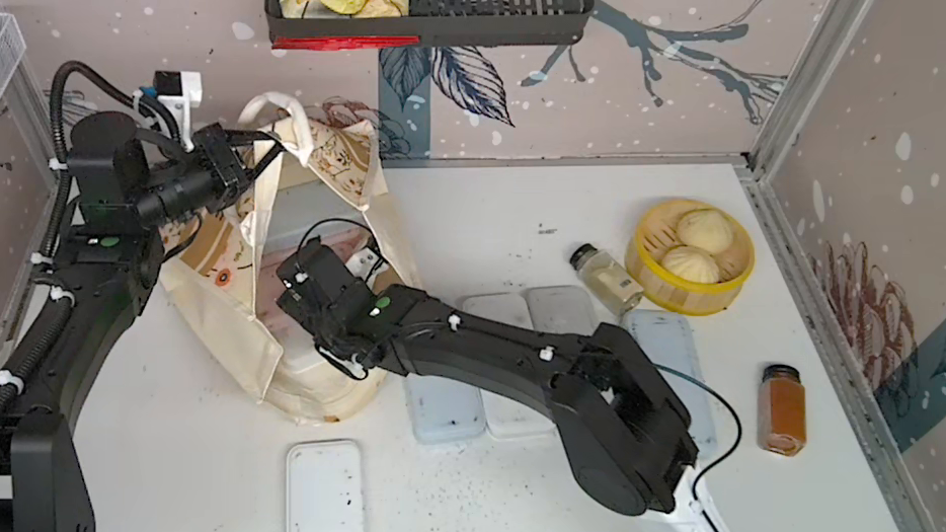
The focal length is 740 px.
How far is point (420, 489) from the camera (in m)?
0.884
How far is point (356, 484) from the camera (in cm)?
86.4
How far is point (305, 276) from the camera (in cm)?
74.5
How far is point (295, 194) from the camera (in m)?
0.804
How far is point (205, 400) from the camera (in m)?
0.969
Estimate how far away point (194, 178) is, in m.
0.724
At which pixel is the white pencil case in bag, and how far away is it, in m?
(324, 478), 0.868 m
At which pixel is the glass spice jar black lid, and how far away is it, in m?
(604, 277), 1.041 m
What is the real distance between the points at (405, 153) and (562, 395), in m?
0.759
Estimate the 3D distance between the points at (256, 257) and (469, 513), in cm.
39.4
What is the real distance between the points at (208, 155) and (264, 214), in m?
0.110
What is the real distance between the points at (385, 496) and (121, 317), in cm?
42.9
